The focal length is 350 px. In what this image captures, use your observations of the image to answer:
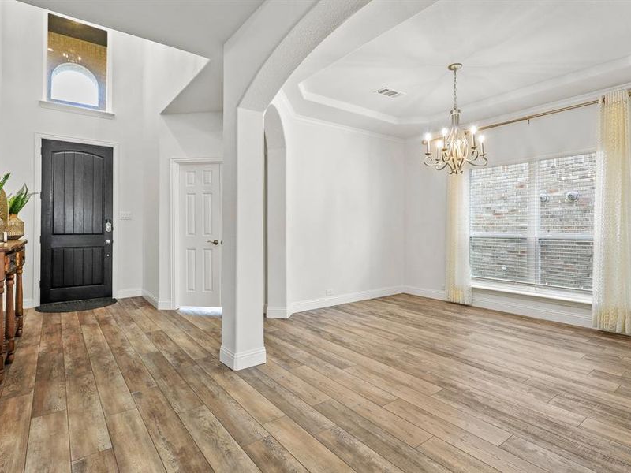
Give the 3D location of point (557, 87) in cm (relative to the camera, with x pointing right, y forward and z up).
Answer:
(276, 407, 171)

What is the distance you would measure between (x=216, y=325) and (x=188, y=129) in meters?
2.78

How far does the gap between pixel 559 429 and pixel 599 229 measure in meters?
2.93

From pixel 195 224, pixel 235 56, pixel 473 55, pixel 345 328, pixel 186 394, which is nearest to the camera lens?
pixel 186 394

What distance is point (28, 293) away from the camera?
15.8 ft

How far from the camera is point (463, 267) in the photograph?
17.6 feet

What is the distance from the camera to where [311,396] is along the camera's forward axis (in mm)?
2414

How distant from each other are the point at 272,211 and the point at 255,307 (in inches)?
74.8

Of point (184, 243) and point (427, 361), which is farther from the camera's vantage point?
point (184, 243)

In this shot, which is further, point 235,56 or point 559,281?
point 559,281

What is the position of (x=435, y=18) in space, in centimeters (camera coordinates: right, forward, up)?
(96, 283, 175)

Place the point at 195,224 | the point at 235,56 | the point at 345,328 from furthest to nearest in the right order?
the point at 195,224 → the point at 345,328 → the point at 235,56

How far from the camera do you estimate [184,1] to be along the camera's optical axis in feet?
8.00

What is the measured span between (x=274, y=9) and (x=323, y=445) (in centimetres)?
276

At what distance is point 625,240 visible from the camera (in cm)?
387

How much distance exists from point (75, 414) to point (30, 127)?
14.9 ft

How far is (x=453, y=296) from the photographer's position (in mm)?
5439

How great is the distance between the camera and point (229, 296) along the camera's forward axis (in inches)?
117

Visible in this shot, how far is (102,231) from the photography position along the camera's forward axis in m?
5.37

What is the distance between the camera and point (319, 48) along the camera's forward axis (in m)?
2.93

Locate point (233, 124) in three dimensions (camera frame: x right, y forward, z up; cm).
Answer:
(-70, 295, 95)

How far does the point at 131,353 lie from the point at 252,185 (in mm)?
1882
